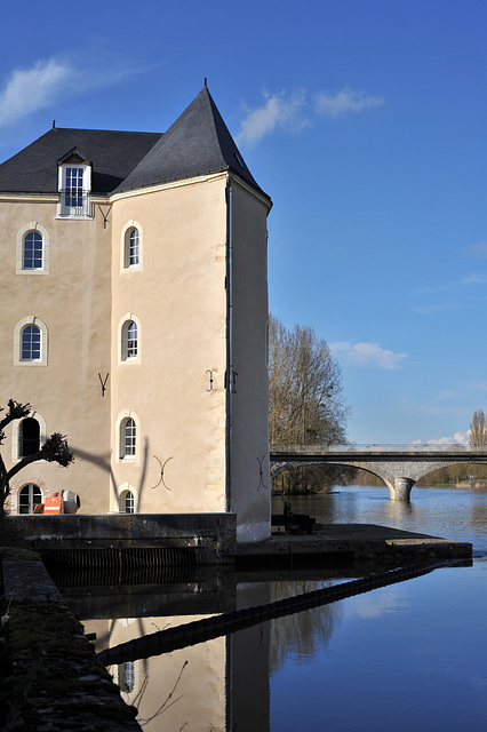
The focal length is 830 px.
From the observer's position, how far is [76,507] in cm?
2277

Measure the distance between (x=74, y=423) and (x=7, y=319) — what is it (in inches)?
143

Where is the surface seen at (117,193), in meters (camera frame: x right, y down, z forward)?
(-3.64, -4.95, 23.83)

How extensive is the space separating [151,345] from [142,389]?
3.95ft

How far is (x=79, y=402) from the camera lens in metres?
23.8

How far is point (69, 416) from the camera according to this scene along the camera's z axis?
2370 cm

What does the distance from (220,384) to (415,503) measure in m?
41.2

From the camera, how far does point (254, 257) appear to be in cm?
2347

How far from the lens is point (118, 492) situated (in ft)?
74.9

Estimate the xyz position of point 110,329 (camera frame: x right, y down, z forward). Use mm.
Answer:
(-3877, -1048, 24094)

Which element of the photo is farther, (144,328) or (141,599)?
(144,328)

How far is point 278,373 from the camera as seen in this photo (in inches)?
2459

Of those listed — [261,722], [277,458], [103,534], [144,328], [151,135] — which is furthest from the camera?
[277,458]

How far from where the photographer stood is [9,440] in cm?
2355

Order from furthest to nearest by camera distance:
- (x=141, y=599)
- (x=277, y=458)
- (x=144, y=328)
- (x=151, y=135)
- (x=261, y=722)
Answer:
(x=277, y=458)
(x=151, y=135)
(x=144, y=328)
(x=141, y=599)
(x=261, y=722)

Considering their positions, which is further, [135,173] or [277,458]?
[277,458]

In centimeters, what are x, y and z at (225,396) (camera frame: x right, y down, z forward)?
(-45, 77, 2102)

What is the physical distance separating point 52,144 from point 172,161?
5501mm

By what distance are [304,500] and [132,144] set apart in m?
41.6

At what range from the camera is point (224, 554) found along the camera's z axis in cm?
1894

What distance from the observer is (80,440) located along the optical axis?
2358 centimetres

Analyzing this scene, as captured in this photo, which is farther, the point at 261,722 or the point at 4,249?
the point at 4,249

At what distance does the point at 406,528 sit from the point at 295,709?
80.3 feet
